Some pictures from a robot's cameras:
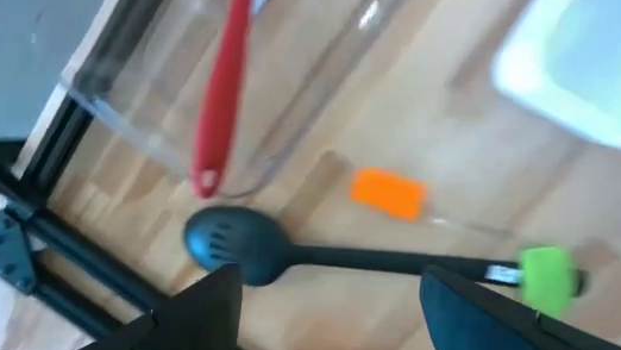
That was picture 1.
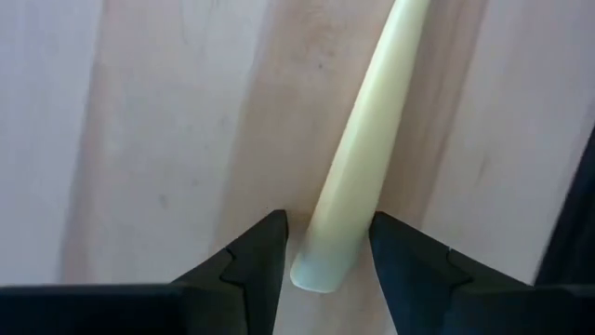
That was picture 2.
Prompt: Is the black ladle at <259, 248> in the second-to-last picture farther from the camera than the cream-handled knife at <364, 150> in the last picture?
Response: yes

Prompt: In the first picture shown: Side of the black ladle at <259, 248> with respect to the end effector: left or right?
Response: left

